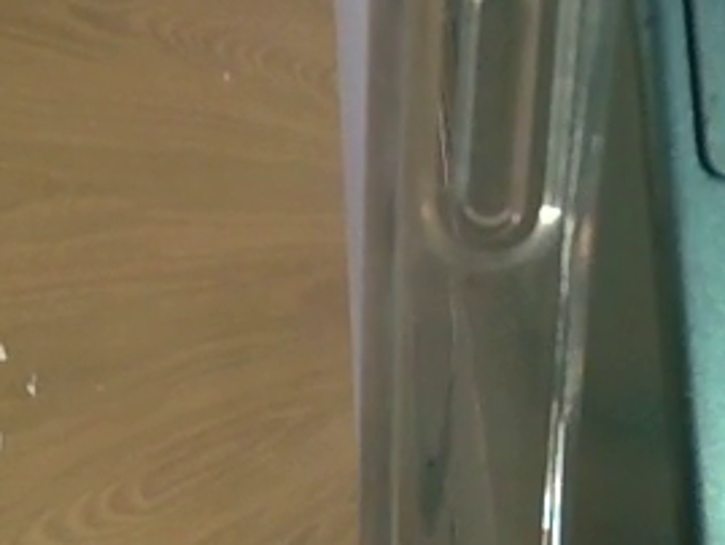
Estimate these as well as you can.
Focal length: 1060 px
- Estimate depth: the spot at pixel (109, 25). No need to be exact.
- 18 in
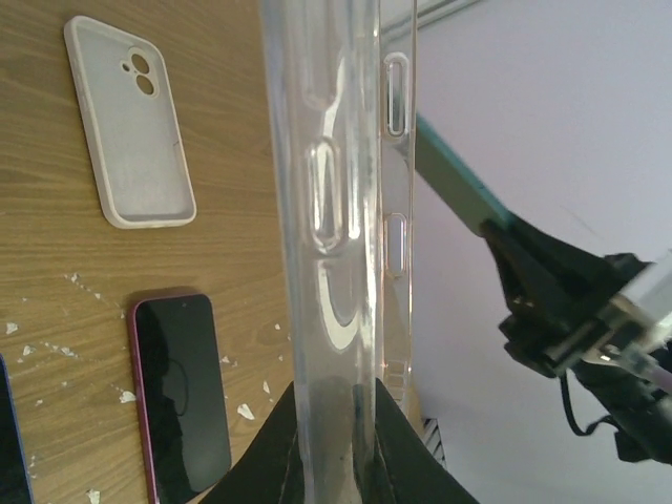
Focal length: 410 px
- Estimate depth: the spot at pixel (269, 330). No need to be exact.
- 16 in
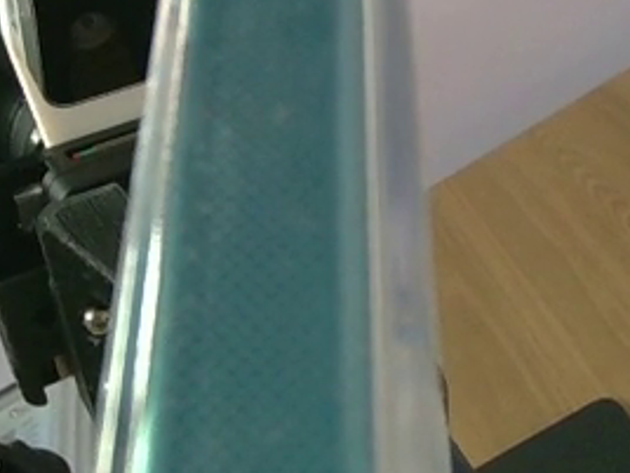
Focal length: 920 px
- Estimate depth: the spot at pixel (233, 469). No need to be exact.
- 2 in
